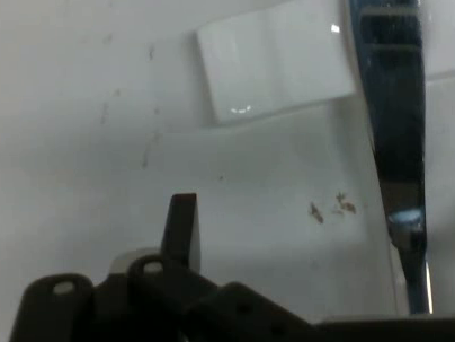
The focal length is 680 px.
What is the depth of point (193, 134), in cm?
20.5
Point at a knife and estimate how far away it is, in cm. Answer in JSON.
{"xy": [385, 77], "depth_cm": 17.9}
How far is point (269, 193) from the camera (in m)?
0.20
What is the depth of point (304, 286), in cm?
19.9
